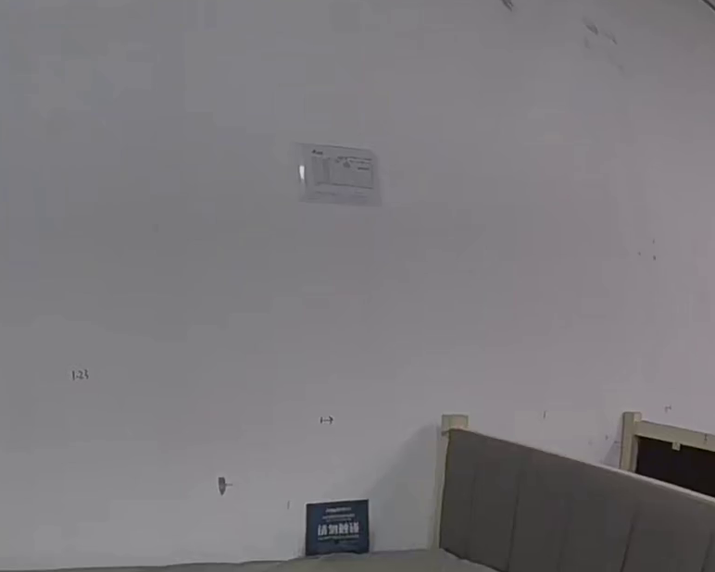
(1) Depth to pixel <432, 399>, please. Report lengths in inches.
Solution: 56.2 in
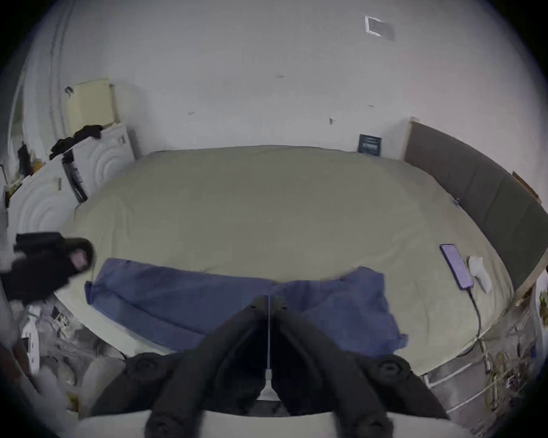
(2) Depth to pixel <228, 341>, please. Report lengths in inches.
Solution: 2.4 in
